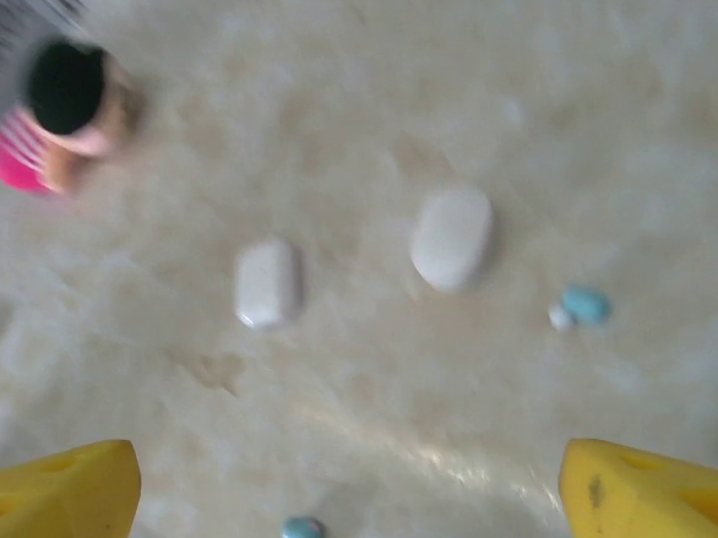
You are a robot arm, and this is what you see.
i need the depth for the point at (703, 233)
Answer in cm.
23.4 centimetres
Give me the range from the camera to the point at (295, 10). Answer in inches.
17.8 inches
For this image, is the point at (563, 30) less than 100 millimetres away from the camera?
nope
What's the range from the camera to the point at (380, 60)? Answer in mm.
378 millimetres
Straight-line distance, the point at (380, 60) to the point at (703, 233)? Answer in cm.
25.2 centimetres
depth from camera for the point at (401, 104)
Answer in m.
0.350 metres
